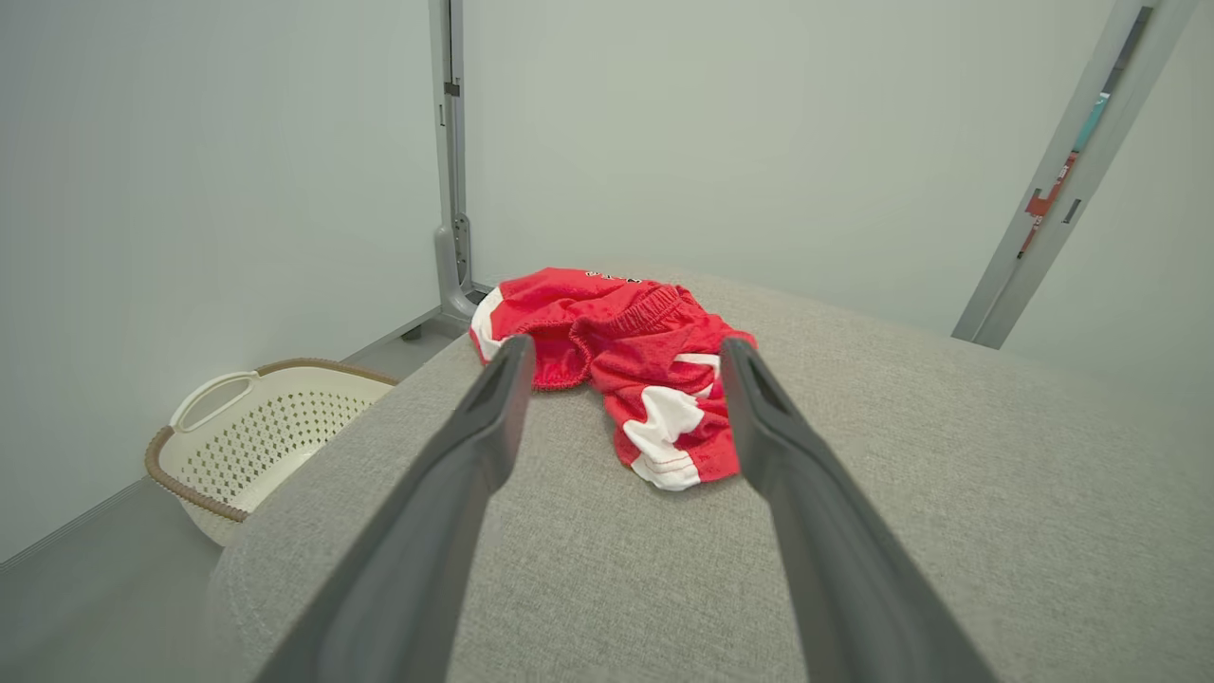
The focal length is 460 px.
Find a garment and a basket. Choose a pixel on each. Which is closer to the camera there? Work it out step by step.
Garment: pixel (626, 364), depth ~ 29.4 cm
Basket: pixel (251, 431), depth ~ 61.0 cm
Depths: 29.4 < 61.0
Answer: garment
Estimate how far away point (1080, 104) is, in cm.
57.5
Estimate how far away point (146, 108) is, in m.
0.441
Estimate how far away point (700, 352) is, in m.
0.327
